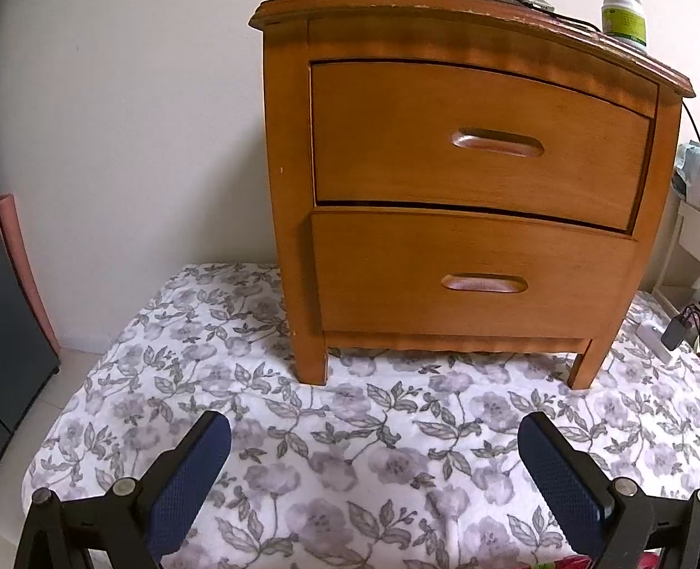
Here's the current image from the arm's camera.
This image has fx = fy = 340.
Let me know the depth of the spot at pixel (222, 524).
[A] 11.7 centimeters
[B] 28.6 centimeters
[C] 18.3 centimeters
[B] 28.6 centimeters
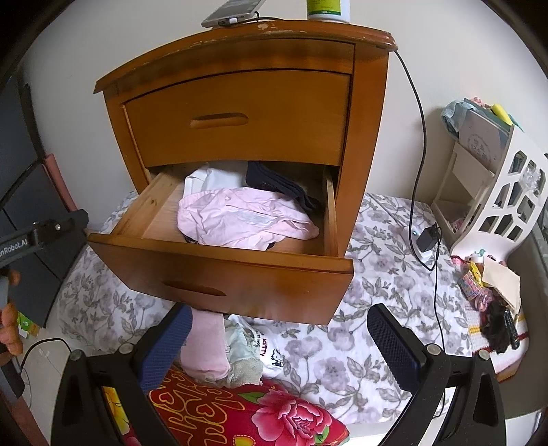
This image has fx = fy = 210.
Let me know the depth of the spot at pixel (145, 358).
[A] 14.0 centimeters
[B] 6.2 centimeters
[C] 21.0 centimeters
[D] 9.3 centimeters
[B] 6.2 centimeters
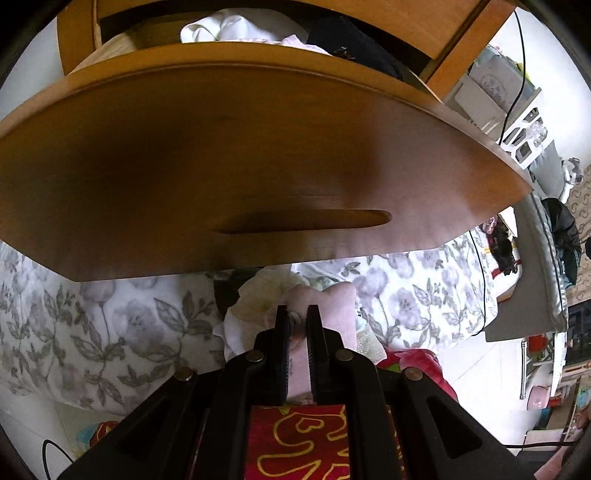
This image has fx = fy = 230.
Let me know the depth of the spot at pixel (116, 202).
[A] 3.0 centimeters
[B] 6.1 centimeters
[B] 6.1 centimeters
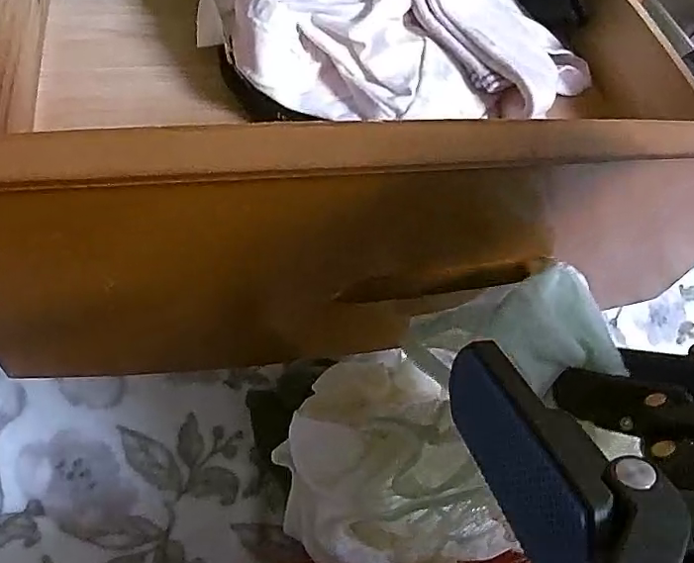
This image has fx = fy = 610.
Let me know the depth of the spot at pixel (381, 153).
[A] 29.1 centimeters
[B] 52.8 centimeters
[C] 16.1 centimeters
[C] 16.1 centimeters
